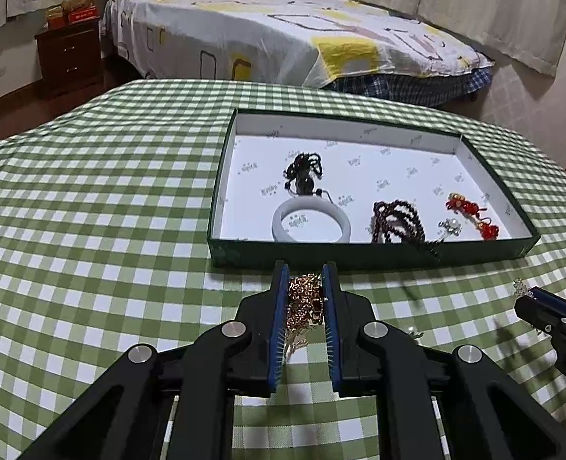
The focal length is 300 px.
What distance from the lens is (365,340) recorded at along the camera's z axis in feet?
0.24

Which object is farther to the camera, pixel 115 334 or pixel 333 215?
pixel 333 215

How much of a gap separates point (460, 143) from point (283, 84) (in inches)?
15.56

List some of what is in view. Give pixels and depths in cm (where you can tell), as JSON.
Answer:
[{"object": "green tray", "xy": [369, 260], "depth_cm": 23.3}, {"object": "white bangle", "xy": [311, 220]}, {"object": "gold chain necklace", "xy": [303, 302]}, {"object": "bed", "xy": [285, 36], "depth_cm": 55.7}]

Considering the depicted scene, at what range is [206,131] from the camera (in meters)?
0.37

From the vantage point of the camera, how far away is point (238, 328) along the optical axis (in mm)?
79

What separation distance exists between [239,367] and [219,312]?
0.14 metres

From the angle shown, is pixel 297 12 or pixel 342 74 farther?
pixel 297 12

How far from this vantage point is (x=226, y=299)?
0.705ft

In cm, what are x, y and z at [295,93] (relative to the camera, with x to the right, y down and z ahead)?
(2.1, -25.3, 52.4)

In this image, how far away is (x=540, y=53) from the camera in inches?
37.15

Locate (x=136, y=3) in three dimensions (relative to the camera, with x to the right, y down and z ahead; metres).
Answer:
(-0.820, -1.164, 1.142)

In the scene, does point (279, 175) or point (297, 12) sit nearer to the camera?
point (279, 175)

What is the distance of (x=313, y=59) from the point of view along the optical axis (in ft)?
1.74

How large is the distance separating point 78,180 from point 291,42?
1.637 ft

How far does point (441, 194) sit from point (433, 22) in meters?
1.71

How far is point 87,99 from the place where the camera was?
145.2 cm

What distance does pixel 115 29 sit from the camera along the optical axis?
4.623 ft
